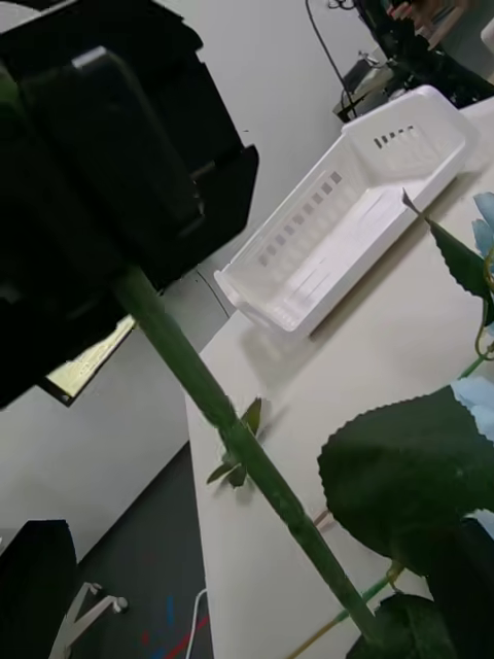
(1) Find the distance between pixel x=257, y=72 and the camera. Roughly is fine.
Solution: 7 feet
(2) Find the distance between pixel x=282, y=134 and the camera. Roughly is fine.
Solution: 7 feet
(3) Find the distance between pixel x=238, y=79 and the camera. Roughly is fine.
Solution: 7 feet
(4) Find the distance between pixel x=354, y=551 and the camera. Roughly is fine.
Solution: 1 foot
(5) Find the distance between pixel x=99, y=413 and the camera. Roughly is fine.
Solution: 8 feet
